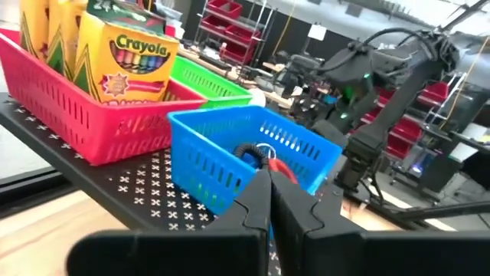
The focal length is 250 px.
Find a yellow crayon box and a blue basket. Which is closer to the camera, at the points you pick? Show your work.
Yellow crayon box: at (126, 52), depth ≈ 19.1 cm
Blue basket: at (213, 175), depth ≈ 17.0 cm
Comparison: 17.0 < 19.1
Closer: blue basket
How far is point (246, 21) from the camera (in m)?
4.651
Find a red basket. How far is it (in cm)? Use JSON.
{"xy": [112, 133], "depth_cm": 17.2}
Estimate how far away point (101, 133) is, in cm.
16.5
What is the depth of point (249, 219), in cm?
6.3
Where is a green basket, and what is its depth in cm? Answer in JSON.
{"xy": [201, 77], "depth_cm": 37.6}
